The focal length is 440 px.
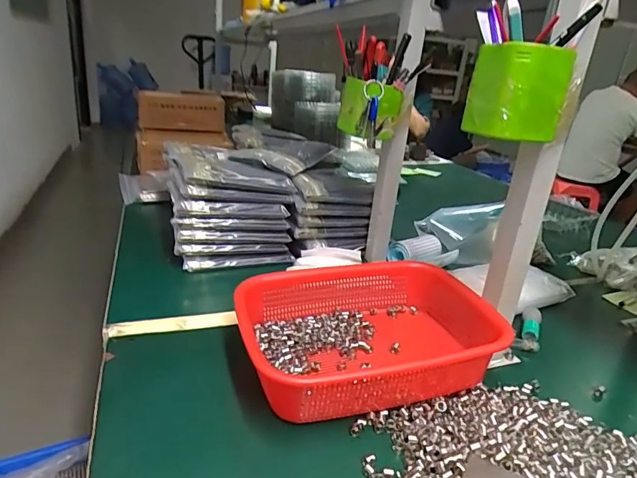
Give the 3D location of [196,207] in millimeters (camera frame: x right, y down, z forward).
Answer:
(-199, -52, 712)

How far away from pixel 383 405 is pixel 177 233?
1.440 ft

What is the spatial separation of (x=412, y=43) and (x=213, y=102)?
3.116 ft

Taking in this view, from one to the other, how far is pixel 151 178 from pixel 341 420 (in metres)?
0.902

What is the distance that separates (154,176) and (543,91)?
3.120 ft

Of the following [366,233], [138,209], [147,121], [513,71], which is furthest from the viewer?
[147,121]

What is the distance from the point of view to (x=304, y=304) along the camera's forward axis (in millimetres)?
592

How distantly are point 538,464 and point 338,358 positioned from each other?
22.4 cm

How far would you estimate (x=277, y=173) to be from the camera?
0.808m

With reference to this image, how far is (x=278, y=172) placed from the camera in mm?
810

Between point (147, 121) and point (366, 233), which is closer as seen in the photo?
point (366, 233)

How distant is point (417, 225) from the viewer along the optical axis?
3.488 feet

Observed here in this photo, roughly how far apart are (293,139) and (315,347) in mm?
843

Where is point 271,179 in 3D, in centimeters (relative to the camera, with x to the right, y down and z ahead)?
(-8.4, -10.6, 78.1)

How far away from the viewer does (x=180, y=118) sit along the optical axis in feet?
5.209

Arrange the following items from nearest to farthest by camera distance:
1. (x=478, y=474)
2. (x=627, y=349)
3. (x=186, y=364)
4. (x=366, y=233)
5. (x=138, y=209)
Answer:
(x=478, y=474)
(x=186, y=364)
(x=627, y=349)
(x=366, y=233)
(x=138, y=209)

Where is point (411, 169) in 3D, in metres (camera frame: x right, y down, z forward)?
(0.353, -0.266, 1.664)

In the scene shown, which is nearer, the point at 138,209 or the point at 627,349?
the point at 627,349

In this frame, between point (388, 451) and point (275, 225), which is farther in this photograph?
point (275, 225)

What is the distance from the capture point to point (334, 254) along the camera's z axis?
2.537 ft

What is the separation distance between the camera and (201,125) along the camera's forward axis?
1601mm

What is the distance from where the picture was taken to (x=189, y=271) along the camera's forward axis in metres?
0.730

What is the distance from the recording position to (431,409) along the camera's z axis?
1.473 ft
